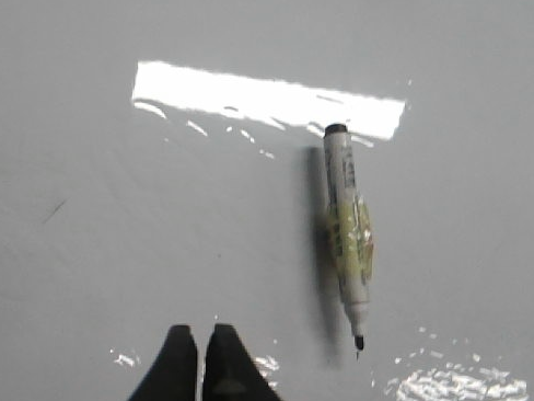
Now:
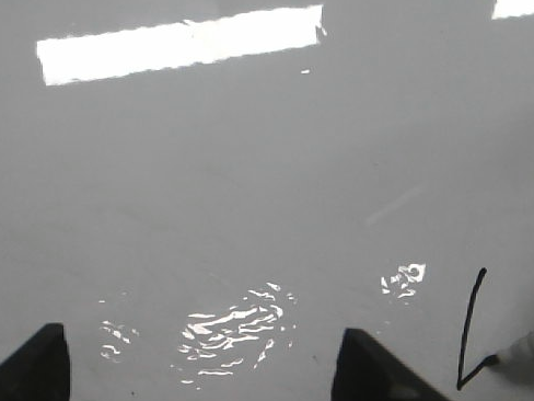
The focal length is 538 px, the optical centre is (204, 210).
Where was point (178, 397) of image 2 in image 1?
[248, 272]
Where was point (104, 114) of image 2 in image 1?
[253, 59]
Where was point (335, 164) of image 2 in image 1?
[411, 151]
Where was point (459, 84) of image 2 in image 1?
[523, 126]
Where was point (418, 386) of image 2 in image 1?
on the gripper
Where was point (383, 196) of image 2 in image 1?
[442, 187]
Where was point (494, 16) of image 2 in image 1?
out of view
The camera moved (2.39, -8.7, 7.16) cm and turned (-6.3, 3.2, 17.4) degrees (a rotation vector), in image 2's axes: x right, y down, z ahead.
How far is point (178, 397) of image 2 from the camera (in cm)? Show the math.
Same point in image 1: (248, 272)
Lens distortion: small
Without the rotation = (248, 272) rotated by (6.3, -3.2, -17.4) degrees = (226, 202)
Disparity in y = 202 - 397 = -195 px
Pixels from centre = 202 - 210 = -8 px
Depth = (focal length * move down - pixels from centre * move ahead) / disparity = (538 * (-8.7) - (-8) * 7.16) / (-195) = (-4680.6 - (-57.28)) / (-195) = -4623.32 / (-195) = 23.7 cm
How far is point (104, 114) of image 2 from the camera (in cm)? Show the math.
Same point in image 1: (253, 59)
Lens distortion: small
Without the rotation = (253, 59) rotated by (6.3, -3.2, -17.4) degrees = (166, -10)
Disparity in y = -10 - 114 = -124 px
Pixels from centre = -10 - 210 = -220 px
Depth = (focal length * move down - pixels from centre * move ahead) / disparity = (538 * (-8.7) - (-220) * 7.16) / (-124) = (-4680.6 - (-1575.2)) / (-124) = -3105.4 / (-124) = 25.0 cm
